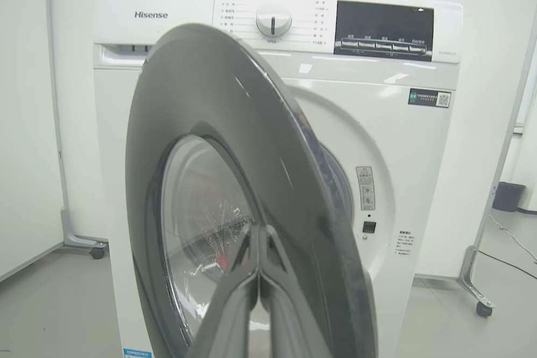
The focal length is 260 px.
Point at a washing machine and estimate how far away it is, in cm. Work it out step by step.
Pixel: (323, 109)
Edge pixels: (104, 192), (433, 192)
Apparent span = 433 - 104 = 329 px
Real span: about 57.9 cm
Depth = focal length * real span / apparent span = 260 * 57.9 / 329 = 45.8 cm
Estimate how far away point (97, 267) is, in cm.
114.1
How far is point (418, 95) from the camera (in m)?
0.396
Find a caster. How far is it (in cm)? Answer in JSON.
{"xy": [485, 310], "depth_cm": 99.5}
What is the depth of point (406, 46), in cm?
38.1
